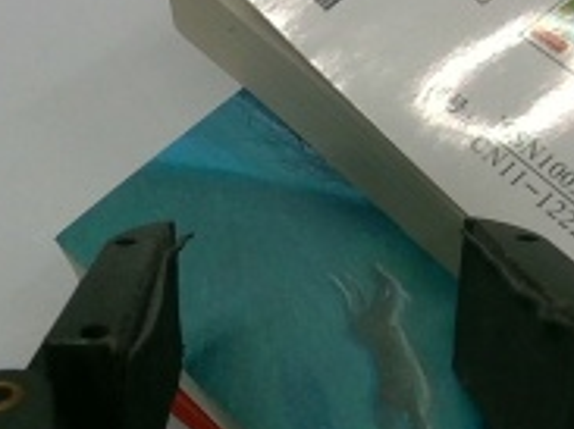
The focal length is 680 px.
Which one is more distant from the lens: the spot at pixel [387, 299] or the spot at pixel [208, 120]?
spot at pixel [208, 120]
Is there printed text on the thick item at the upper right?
Yes, there is.
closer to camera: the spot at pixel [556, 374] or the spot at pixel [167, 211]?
spot at pixel [556, 374]
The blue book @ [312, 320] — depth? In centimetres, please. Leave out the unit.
11.4
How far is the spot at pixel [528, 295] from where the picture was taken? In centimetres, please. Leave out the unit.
7.5
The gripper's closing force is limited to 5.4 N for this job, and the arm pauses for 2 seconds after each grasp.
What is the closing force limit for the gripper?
The closing force limit is 5.4 N.
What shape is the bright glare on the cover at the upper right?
It is a curved, ring-like shape.
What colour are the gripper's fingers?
Black
